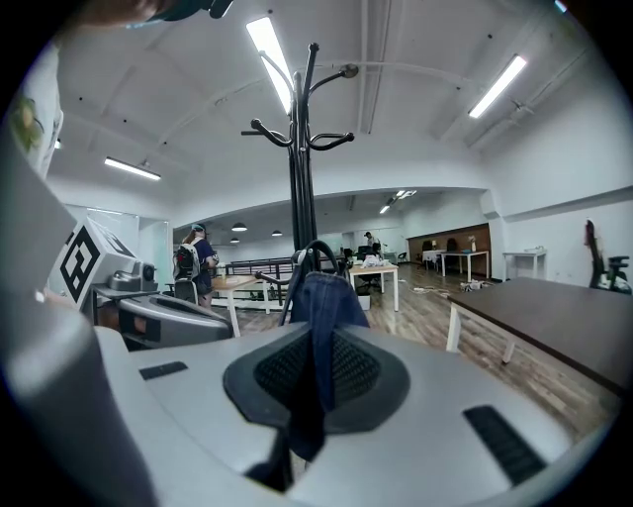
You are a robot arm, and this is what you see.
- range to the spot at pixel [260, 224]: 452 cm.
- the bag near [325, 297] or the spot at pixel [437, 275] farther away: The spot at pixel [437, 275].
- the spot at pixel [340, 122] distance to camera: 233 cm.
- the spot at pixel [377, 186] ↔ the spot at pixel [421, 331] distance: 243 cm.
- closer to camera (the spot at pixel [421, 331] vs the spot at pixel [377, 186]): The spot at pixel [421, 331].
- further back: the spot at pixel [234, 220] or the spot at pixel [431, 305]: The spot at pixel [234, 220].
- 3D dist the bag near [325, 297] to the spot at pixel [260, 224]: 487 cm.
